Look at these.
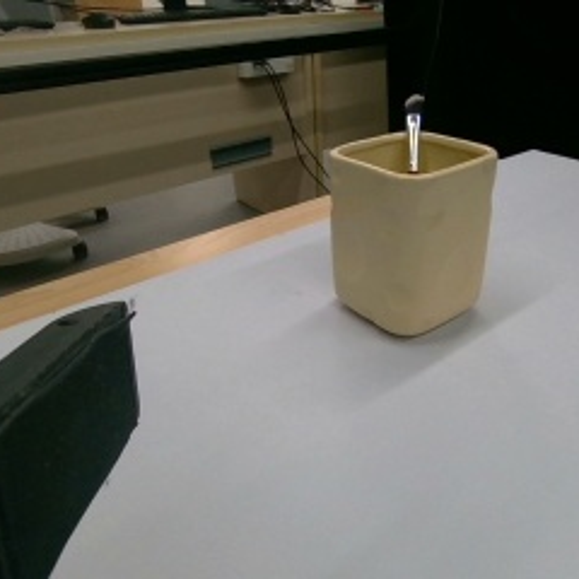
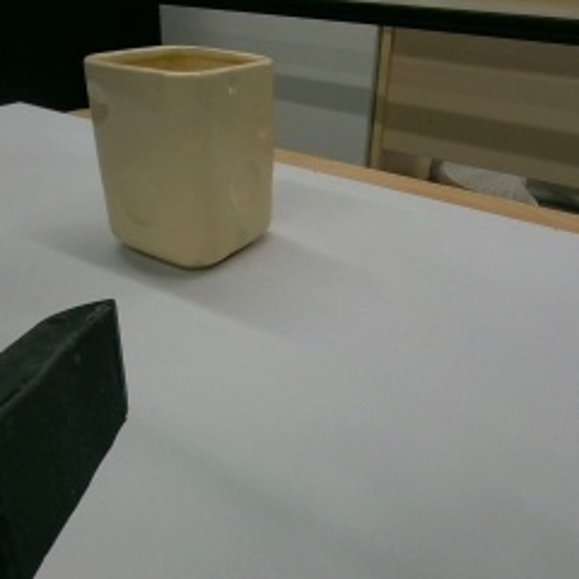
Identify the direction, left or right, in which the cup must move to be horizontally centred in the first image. left
